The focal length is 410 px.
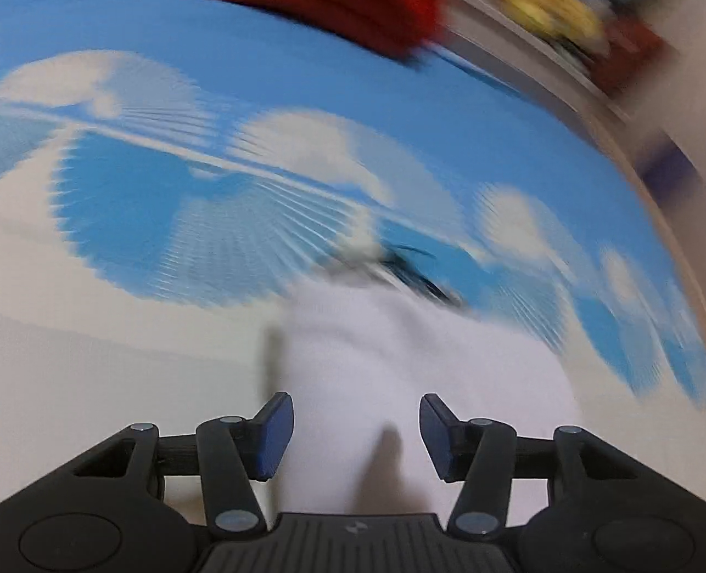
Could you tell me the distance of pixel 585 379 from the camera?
0.39 metres

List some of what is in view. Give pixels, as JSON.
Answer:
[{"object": "white cloth", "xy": [399, 374]}]

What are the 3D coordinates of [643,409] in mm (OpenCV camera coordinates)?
(372, 157, 410)

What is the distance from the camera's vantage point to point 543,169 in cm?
67.5

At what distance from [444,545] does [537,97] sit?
1.22 meters

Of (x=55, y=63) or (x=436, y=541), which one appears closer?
(x=436, y=541)

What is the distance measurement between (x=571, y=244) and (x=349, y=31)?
1.689 ft

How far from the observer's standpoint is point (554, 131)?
2.853ft

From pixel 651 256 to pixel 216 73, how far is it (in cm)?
91.4

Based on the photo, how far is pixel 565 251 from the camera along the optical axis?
0.53m

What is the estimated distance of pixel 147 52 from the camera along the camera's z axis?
397mm

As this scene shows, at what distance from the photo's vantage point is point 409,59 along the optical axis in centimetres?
71.5

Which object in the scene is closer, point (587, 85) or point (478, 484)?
point (478, 484)

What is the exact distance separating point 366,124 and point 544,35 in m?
0.98

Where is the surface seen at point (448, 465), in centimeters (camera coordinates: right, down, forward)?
(2.6, 4.9, 10.2)

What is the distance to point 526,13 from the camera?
94.4cm

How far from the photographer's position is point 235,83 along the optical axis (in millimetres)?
429

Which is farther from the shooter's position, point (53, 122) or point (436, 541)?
point (53, 122)
